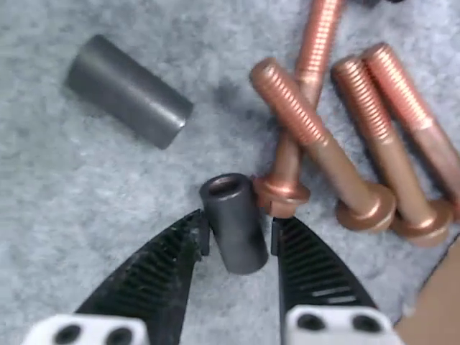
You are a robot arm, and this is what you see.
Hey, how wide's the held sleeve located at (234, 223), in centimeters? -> Something like 2.1 centimeters.
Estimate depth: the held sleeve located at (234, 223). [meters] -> 0.123 meters.
